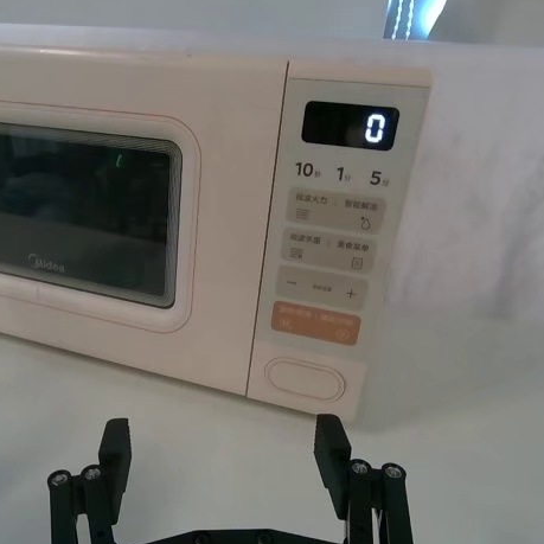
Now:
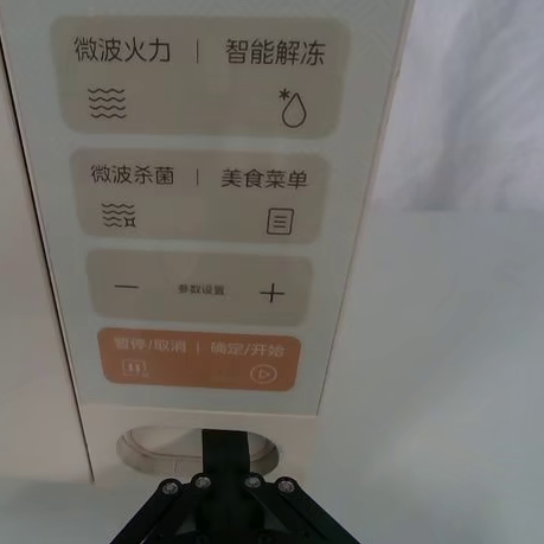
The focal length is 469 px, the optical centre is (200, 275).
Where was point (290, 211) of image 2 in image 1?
[361, 259]
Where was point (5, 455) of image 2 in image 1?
[205, 368]
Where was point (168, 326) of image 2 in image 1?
[305, 303]
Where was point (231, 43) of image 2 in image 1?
[347, 200]
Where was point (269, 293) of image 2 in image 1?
[349, 293]
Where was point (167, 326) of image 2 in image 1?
[304, 303]
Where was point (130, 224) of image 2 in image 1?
[299, 257]
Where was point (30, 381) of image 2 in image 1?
[235, 324]
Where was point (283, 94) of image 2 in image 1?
[362, 218]
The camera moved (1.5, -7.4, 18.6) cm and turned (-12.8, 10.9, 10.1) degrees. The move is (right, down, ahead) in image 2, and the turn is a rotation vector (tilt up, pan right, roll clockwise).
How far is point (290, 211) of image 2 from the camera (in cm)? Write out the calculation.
Same point in image 1: (361, 259)
Lens distortion: small
With the camera's turn undone = (361, 259) rotated by (12.8, -10.9, -10.1) degrees = (256, 134)
Disparity in y = 134 - 211 = -77 px
Pixels from centre = 134 - 275 = -141 px
Depth = (focal length * move down - pixels from centre * move ahead) / disparity = (469 * (-7.4) - (-141) * 18.6) / (-77) = (-3470.6 - (-2622.6)) / (-77) = -848 / (-77) = 11.0 cm
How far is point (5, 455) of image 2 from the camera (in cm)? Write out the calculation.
Same point in image 1: (205, 368)
Lens distortion: small
With the camera's turn undone = (205, 368) rotated by (12.8, -10.9, -10.1) degrees = (123, 268)
Disparity in y = 268 - 455 = -187 px
Pixels from centre = 268 - 275 = -7 px
Depth = (focal length * move down - pixels from centre * move ahead) / disparity = (469 * (-7.4) - (-7) * 18.6) / (-187) = (-3470.6 - (-130.2)) / (-187) = -3340.4 / (-187) = 17.9 cm
